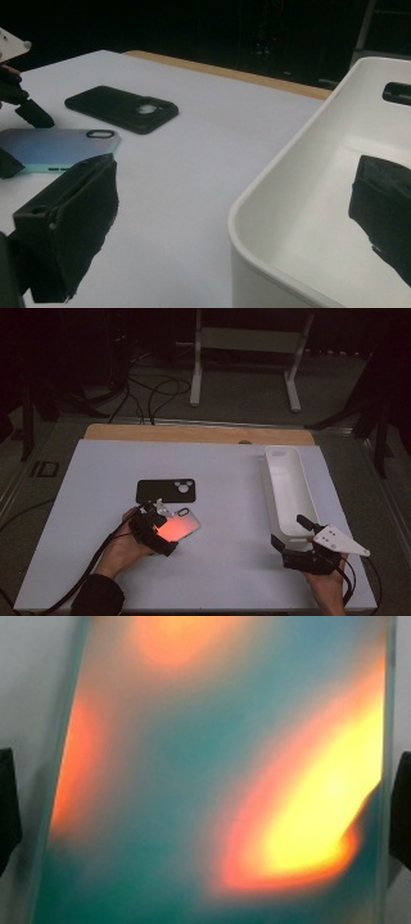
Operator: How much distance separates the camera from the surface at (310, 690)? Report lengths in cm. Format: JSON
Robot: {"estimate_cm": 10.2}
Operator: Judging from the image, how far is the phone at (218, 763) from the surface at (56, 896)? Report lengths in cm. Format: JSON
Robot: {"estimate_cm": 4.4}
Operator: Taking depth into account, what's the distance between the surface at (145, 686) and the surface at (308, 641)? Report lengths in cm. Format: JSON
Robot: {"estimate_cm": 4.3}
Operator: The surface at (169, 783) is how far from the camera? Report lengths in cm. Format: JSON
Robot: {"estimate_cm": 8.9}
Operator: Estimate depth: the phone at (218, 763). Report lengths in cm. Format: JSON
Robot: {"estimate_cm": 9.0}
